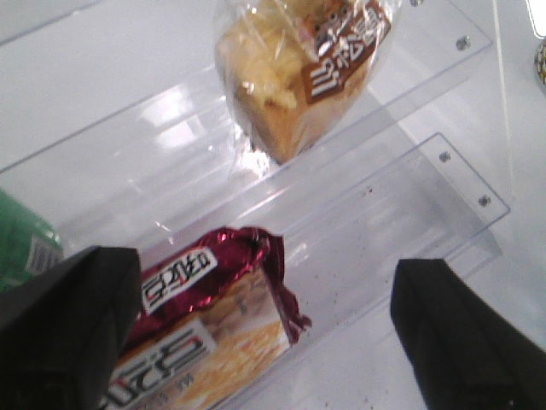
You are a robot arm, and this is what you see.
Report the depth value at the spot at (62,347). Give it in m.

Roughly 0.071 m

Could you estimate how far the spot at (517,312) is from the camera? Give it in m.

Roughly 0.309 m

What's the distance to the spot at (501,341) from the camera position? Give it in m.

Roughly 0.078 m

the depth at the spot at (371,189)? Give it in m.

Roughly 0.351 m

